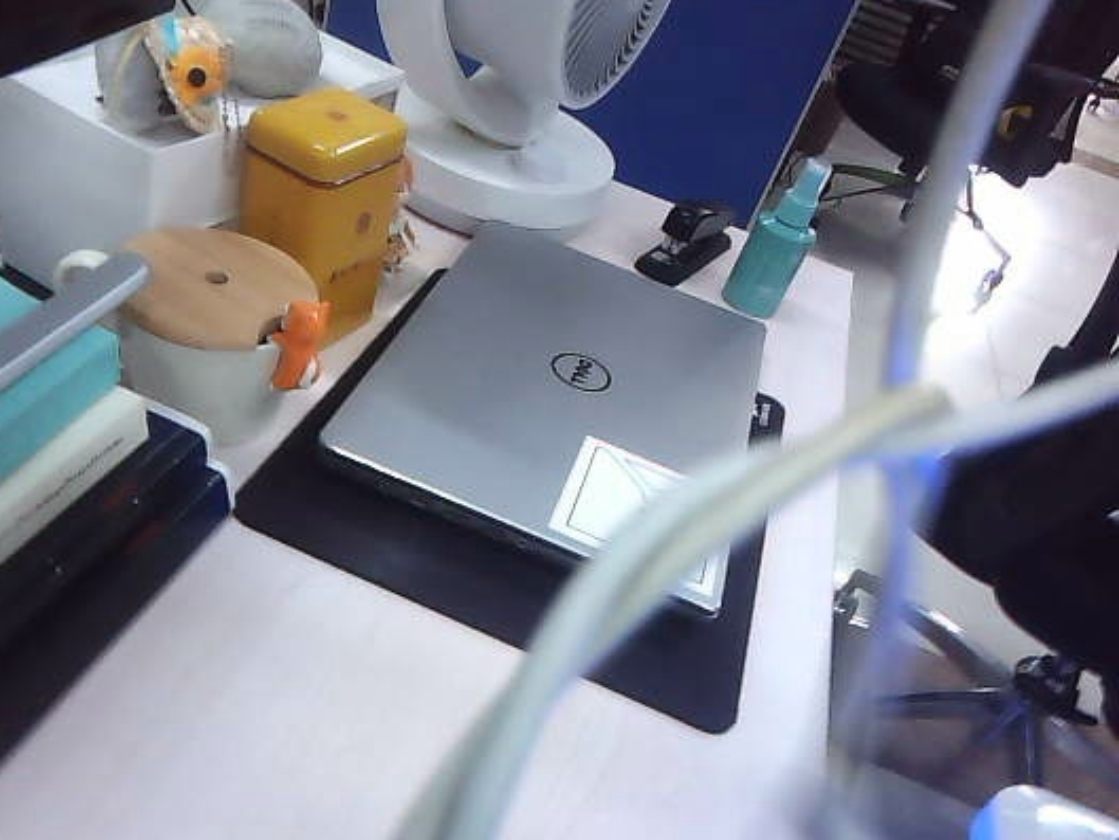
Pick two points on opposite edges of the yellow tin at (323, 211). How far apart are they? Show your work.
Physical size ≈ 8.8 cm
Opposite edges: (241, 200), (388, 220)
Size in the image = sqrt((388 - 241)^2 + (220 - 200)^2) = 148 px
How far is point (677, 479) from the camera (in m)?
0.55
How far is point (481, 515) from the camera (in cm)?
49.4
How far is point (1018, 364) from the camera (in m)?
2.59
